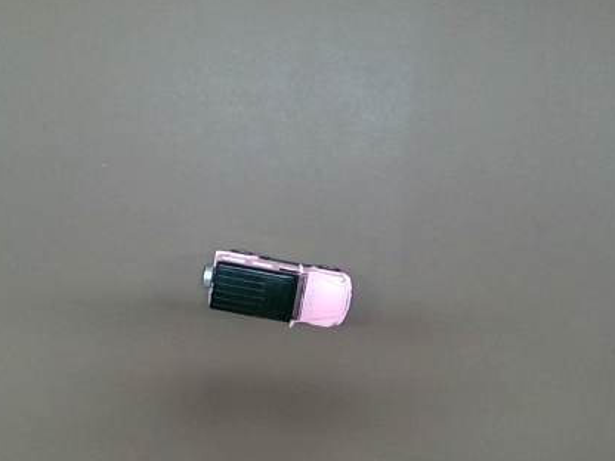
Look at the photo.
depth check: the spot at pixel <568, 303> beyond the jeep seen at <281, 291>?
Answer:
Yes
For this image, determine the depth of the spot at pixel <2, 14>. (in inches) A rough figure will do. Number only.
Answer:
20
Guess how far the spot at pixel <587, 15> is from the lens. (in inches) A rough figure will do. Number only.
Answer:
20
